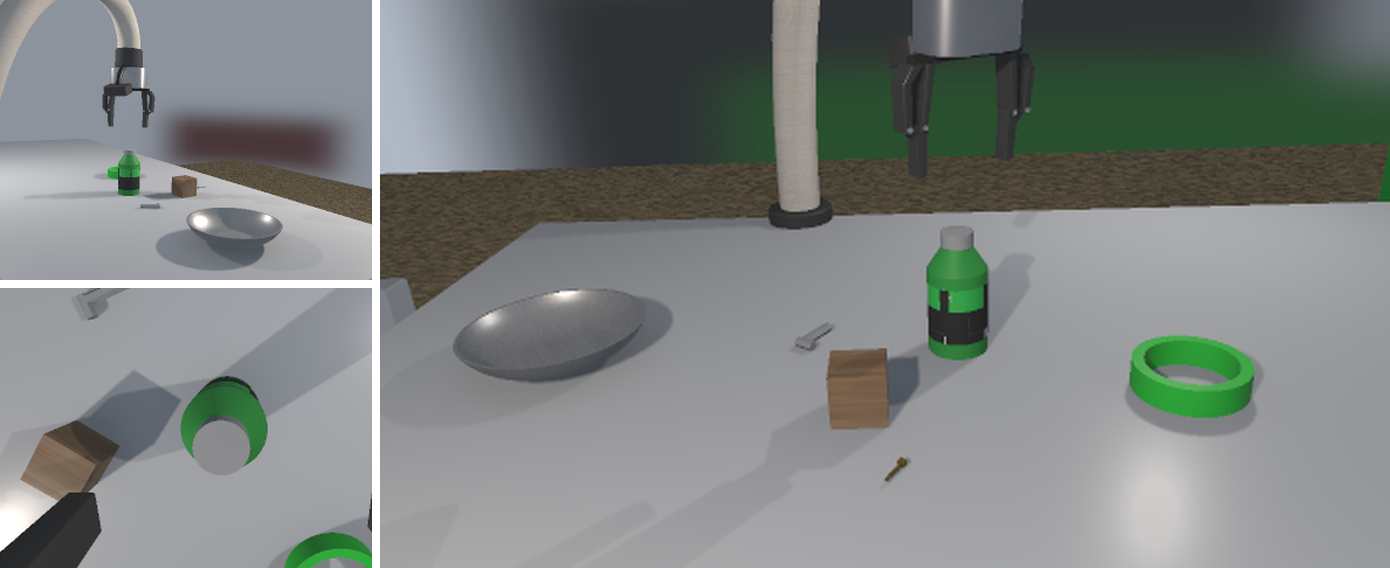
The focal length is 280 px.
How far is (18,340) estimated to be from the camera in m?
0.272

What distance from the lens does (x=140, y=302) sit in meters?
0.243

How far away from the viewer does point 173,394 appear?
0.851 ft

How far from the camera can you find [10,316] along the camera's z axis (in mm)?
268

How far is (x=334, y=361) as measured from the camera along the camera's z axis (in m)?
0.225

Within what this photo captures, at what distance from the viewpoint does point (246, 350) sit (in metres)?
0.237

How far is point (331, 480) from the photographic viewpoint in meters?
0.253

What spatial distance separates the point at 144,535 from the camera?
1.001ft
